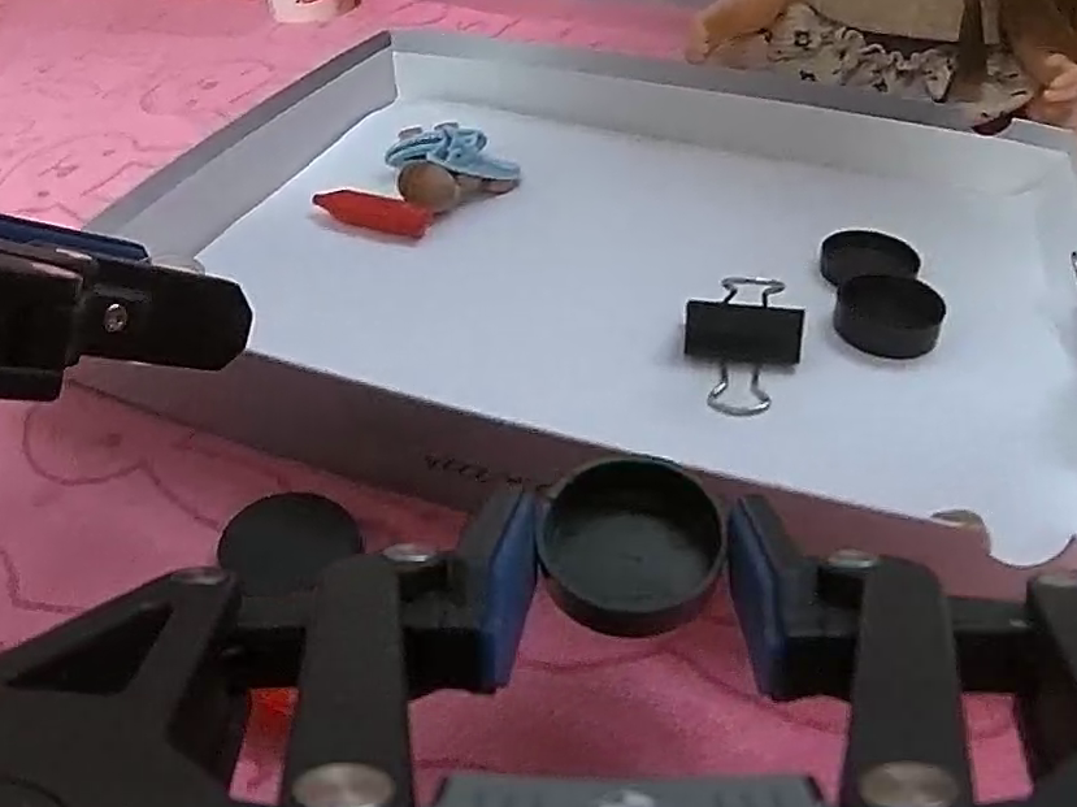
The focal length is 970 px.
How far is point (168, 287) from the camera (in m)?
0.166
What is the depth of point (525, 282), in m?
0.308
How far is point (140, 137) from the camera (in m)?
0.401
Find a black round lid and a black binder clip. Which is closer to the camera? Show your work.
Black round lid: pixel (630, 533), depth ≈ 15.6 cm
Black binder clip: pixel (732, 334), depth ≈ 26.7 cm
Depths: 15.6 < 26.7
Answer: black round lid
